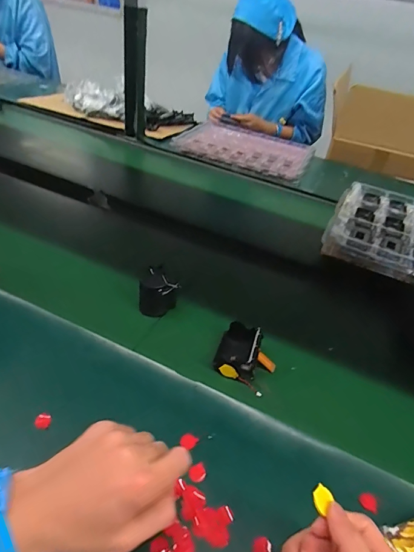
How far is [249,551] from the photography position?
333mm

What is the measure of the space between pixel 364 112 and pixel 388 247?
0.636 m

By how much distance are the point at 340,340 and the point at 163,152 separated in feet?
2.208

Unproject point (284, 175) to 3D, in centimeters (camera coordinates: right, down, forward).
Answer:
(20.0, -26.0, 98.3)

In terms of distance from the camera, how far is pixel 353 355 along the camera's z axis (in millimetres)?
797

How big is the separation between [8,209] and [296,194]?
0.663 meters

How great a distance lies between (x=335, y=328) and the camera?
2.680 feet

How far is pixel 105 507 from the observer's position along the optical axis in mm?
255

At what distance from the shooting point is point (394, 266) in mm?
641

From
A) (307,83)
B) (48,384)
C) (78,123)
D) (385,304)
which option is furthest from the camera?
(307,83)

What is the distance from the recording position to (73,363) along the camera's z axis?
0.462 m

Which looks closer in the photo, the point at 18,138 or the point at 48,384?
the point at 48,384

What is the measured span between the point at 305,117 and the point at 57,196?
3.020ft

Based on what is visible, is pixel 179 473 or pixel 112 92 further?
pixel 112 92

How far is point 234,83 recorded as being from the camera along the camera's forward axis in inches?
53.71

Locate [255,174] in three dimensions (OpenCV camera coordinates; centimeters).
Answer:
(12.7, -26.5, 99.1)

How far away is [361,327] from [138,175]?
0.674 meters

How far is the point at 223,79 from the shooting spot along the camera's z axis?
1.402 meters

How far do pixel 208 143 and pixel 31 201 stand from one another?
1.702 ft

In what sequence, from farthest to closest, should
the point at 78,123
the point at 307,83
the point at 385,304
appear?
the point at 307,83, the point at 78,123, the point at 385,304

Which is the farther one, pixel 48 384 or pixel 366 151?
pixel 366 151

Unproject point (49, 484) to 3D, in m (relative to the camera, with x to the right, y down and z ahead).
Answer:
(-0.112, 0.149, 0.271)

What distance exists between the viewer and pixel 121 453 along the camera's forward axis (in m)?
0.270
